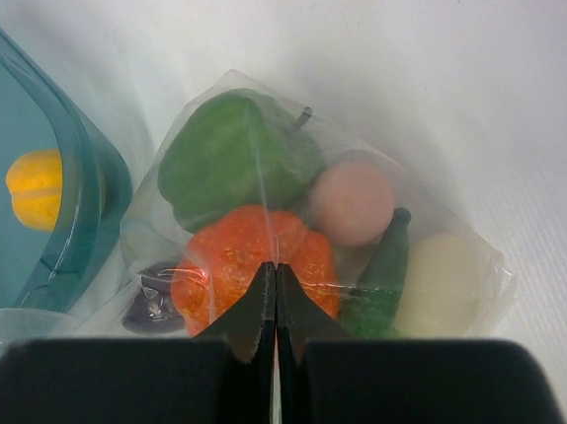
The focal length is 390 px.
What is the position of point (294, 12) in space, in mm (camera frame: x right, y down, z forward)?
(8, -137, 268)

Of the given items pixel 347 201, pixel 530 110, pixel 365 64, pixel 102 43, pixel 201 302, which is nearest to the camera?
pixel 201 302

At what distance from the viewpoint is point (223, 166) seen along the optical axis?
0.197 meters

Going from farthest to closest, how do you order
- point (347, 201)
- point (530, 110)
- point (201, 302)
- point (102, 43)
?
1. point (102, 43)
2. point (530, 110)
3. point (347, 201)
4. point (201, 302)

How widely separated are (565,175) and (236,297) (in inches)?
7.61

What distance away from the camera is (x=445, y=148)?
0.234 m

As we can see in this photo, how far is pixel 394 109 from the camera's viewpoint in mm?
244

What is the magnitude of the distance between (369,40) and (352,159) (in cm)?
7.9

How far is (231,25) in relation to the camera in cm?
28.2

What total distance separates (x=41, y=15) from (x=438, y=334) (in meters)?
0.402

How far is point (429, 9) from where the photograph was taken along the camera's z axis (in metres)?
0.242

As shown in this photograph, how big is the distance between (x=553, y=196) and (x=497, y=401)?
0.229 metres

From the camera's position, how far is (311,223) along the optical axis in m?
0.188

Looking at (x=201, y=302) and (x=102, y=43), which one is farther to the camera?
(x=102, y=43)

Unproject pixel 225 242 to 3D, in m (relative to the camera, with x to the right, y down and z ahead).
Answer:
(-0.025, 0.013, 0.166)

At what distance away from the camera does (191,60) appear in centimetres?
29.0

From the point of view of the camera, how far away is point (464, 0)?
23.7 centimetres

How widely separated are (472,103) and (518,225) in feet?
0.251

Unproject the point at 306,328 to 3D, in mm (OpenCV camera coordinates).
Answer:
(5, 26, 84)

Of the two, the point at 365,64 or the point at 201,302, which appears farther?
the point at 365,64

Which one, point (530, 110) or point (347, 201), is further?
point (530, 110)

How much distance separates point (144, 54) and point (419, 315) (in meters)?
0.273

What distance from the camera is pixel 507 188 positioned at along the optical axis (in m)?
0.223
